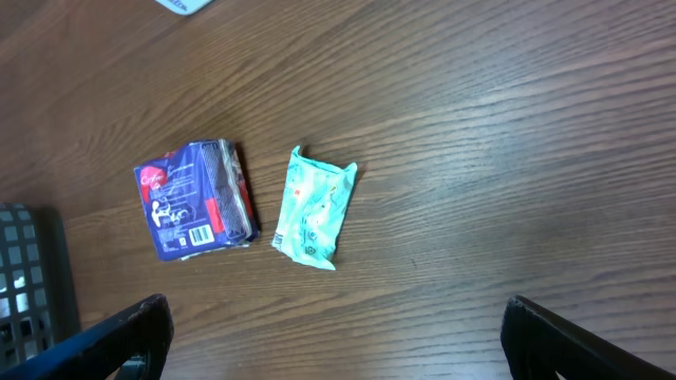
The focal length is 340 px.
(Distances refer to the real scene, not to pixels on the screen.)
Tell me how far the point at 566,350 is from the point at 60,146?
74.5 cm

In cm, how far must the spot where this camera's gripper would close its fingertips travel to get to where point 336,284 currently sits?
28.2

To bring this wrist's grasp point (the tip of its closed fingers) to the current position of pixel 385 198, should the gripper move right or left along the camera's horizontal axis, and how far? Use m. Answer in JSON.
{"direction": "right", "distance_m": 0.050}

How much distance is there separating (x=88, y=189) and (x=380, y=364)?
20.87 inches

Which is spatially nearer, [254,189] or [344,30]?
[344,30]

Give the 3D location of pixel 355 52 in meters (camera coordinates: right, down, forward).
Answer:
(0.021, -0.139, 0.349)

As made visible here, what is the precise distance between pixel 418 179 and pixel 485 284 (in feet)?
0.36

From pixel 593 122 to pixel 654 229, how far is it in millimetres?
90

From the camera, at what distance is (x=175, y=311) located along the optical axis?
480mm

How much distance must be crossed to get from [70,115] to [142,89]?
18.8 centimetres

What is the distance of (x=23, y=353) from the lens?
502mm

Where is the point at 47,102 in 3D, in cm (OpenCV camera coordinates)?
(-51.0, -15.2, 60.1)

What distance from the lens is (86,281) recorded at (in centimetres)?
57.4

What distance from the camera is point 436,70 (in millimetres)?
315

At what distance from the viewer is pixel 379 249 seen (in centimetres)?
34.6

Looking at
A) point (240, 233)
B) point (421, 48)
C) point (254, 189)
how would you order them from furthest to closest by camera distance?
point (254, 189) > point (240, 233) > point (421, 48)

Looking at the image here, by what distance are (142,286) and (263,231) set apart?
0.811 feet

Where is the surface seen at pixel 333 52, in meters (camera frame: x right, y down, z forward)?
(-0.002, -0.143, 0.359)

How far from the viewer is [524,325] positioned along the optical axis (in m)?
0.08

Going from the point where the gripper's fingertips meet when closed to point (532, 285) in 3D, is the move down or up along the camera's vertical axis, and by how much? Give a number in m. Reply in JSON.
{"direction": "down", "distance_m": 0.048}

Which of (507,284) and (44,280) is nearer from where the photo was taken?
(507,284)

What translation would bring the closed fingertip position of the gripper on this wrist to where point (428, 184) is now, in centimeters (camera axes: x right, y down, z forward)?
(8.8, -3.9, 22.8)

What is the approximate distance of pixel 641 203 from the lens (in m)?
0.26

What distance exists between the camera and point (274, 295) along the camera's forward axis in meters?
0.41

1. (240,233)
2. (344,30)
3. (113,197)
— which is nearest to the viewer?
(344,30)

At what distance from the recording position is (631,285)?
10.24 inches

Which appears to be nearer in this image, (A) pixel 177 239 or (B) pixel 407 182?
(B) pixel 407 182
